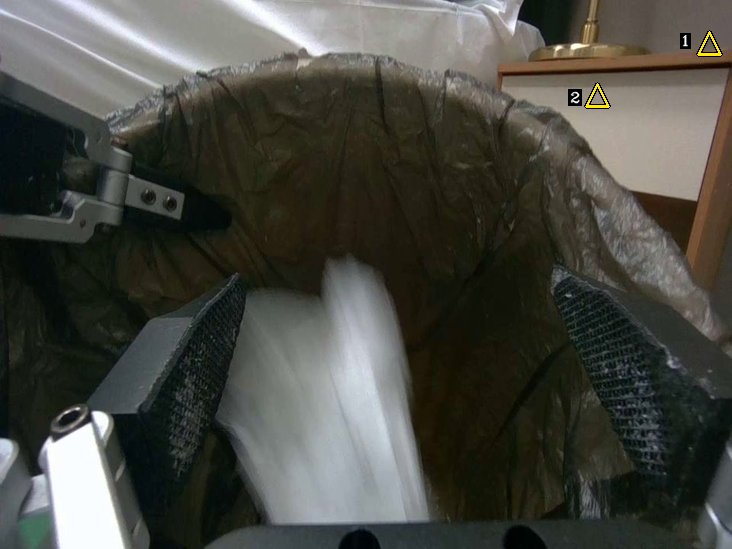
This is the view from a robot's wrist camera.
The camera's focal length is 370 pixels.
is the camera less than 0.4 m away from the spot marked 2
Nope.
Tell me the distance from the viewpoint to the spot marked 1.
The camera sees the spot marked 1 at a depth of 0.742 m.
